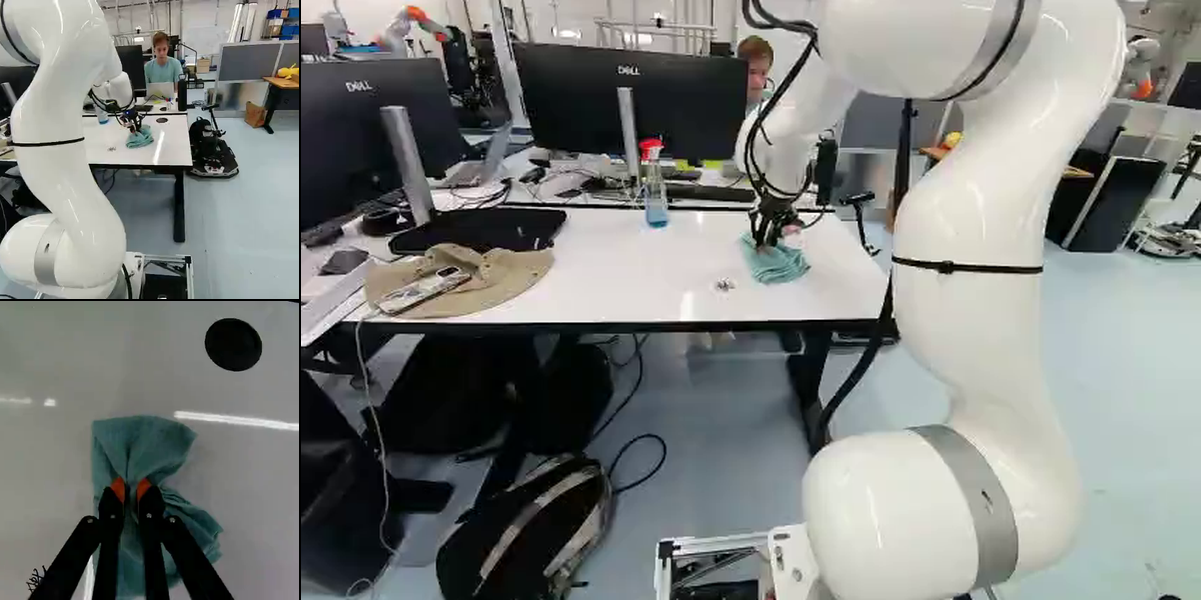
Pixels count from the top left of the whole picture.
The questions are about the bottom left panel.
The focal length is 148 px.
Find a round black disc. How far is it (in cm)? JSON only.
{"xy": [232, 344], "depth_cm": 22.5}
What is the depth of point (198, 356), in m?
0.23
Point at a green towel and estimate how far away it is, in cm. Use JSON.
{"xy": [142, 441], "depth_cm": 17.8}
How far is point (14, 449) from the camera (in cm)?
21.8
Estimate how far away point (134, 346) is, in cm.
22.8
